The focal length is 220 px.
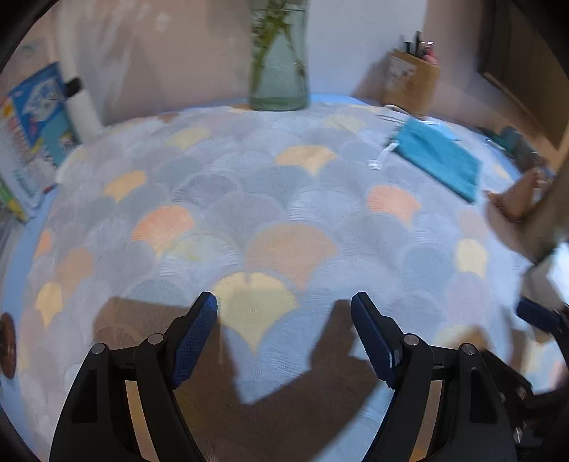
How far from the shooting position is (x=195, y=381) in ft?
0.30

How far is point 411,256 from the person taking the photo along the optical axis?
13.8 cm

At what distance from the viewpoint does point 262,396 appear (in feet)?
0.30

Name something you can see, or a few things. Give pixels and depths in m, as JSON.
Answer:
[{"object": "patterned table", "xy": [221, 213], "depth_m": 0.157}, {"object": "vase", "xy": [279, 57], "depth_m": 0.221}]

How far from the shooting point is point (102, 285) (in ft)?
0.39

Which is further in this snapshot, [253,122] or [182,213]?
[253,122]

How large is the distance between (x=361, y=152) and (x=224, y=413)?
244 millimetres

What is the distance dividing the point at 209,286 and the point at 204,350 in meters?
0.04

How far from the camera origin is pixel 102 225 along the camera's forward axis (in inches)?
5.87

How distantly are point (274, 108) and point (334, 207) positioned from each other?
19.1cm

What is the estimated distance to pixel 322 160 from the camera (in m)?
0.19

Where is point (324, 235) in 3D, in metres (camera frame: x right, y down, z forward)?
(0.029, -0.001, 0.147)

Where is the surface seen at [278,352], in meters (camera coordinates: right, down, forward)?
(-0.002, 0.061, 0.105)

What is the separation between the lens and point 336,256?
0.455ft

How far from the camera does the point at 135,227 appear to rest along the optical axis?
0.487ft

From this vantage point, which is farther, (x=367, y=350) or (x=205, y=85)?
(x=205, y=85)

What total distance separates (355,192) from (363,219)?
29mm

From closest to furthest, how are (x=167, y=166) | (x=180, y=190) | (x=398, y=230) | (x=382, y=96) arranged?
(x=398, y=230) → (x=180, y=190) → (x=167, y=166) → (x=382, y=96)
